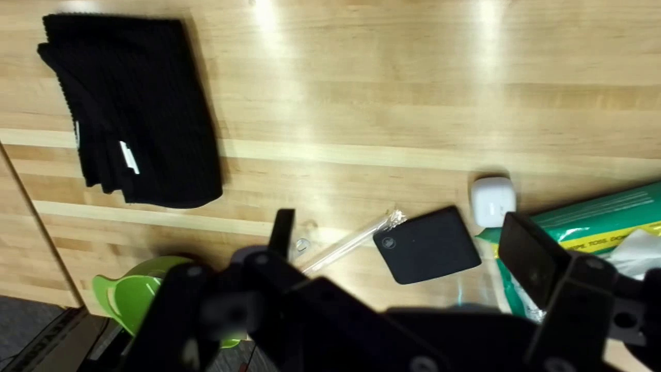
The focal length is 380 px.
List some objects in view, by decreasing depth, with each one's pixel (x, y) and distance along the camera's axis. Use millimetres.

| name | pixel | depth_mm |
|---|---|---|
| green bowl | [127, 299] | 607 |
| small clear plastic object | [393, 218] | 503 |
| black portable hard drive | [438, 244] | 495 |
| folded black cloth | [132, 92] | 464 |
| green wipes package | [599, 225] | 399 |
| white wipe | [640, 252] | 396 |

